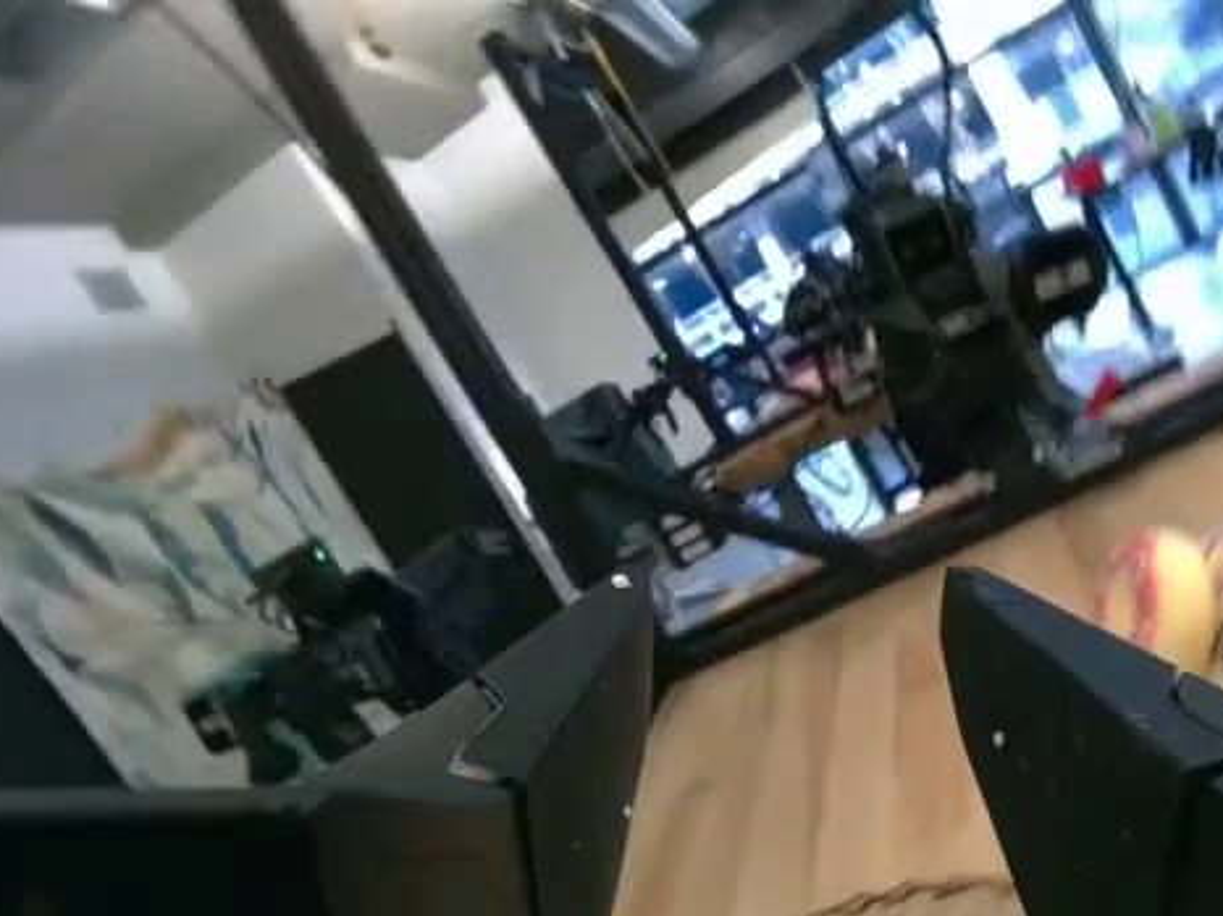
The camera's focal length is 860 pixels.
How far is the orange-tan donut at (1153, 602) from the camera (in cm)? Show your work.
Real span ≈ 5.2 cm
Edge pixels: (1107, 568), (1213, 615)
Apparent span = √((1213 − 1107)² + (615 − 568)²) = 116 px
Distance = focal length × real span / apparent span = 860 × 5.2 / 116 = 38.6 cm
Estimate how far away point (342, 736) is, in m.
0.69
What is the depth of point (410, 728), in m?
0.07
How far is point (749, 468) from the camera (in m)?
1.82
